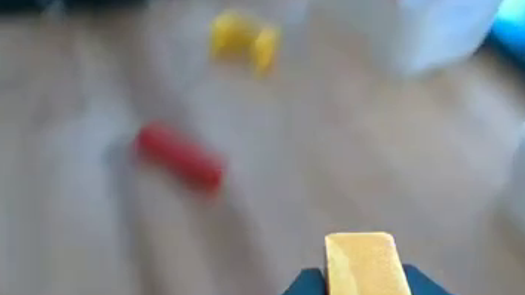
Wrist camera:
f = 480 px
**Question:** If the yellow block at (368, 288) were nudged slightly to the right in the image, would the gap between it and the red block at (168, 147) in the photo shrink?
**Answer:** no

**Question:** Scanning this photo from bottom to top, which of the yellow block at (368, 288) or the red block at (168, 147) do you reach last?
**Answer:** the red block

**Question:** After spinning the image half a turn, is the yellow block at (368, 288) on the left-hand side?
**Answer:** yes

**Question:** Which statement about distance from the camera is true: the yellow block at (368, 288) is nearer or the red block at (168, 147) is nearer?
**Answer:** the yellow block is nearer

